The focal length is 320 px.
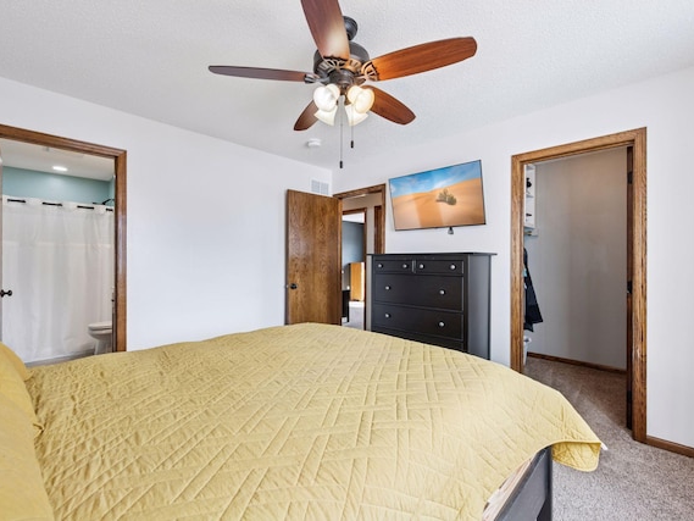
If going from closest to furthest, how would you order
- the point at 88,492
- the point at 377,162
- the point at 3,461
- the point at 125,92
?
1. the point at 3,461
2. the point at 88,492
3. the point at 125,92
4. the point at 377,162

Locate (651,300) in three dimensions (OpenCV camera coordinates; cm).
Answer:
(207, 27, 220)

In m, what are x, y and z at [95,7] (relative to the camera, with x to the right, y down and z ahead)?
(-1.26, -1.27, 1.62)

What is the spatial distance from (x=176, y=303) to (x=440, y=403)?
281cm

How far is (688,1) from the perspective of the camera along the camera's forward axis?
155cm

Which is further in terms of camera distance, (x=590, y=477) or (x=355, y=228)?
(x=355, y=228)

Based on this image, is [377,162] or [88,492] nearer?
[88,492]

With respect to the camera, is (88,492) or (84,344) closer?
(88,492)

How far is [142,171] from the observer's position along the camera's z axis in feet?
9.46

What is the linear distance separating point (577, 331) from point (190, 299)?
4.30 metres

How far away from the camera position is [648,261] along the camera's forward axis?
7.27 feet

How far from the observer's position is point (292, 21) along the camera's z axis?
5.54 feet

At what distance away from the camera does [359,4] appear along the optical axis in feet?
5.18

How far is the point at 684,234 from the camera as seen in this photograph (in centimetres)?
209

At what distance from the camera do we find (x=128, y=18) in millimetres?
1698

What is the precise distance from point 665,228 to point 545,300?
2.05 meters

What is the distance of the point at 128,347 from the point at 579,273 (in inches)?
187

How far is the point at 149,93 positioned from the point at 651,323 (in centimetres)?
395

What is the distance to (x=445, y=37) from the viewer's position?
1.81 meters

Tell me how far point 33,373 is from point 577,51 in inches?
124

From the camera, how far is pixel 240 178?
11.6 ft

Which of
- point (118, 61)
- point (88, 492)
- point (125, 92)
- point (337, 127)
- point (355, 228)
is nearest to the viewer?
point (88, 492)

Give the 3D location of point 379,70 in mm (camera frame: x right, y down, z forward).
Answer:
(165, -955, 1627)
